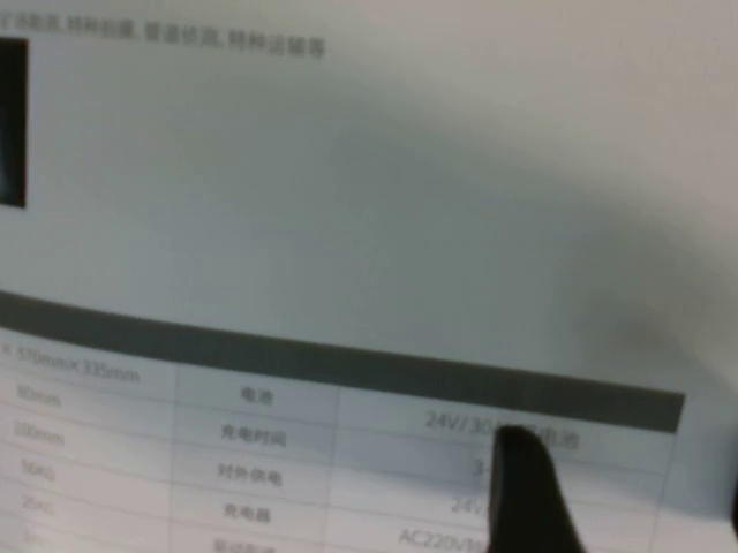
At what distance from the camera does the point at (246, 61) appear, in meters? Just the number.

0.134

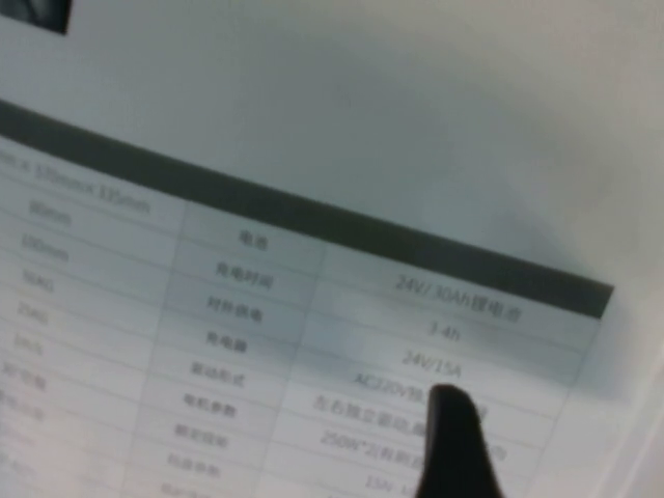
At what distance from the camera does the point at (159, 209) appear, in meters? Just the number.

0.151

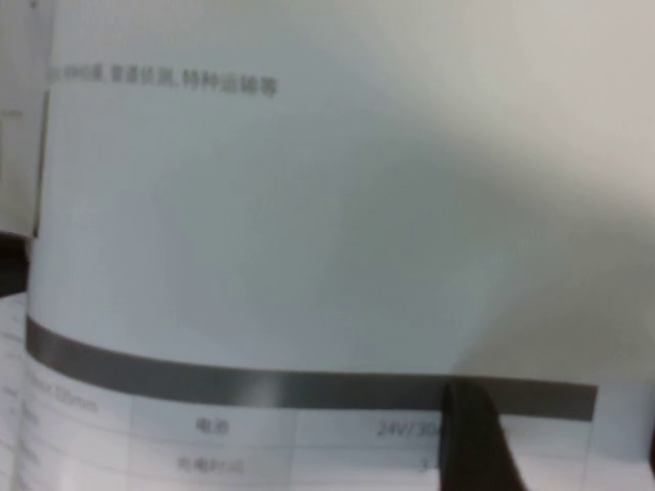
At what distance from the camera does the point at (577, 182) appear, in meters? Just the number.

0.115

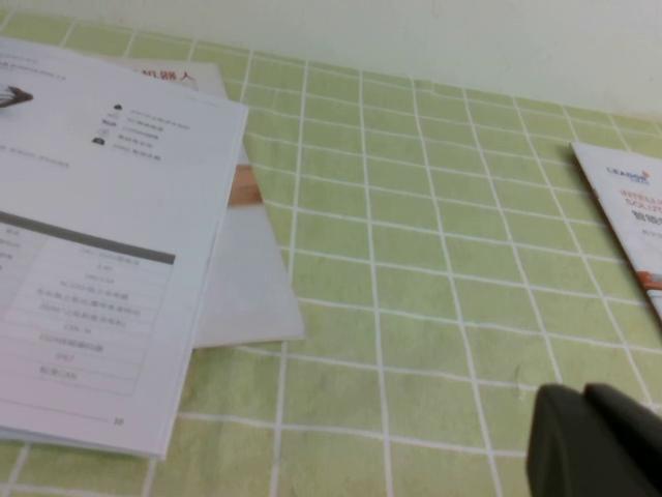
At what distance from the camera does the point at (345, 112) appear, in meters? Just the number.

0.511

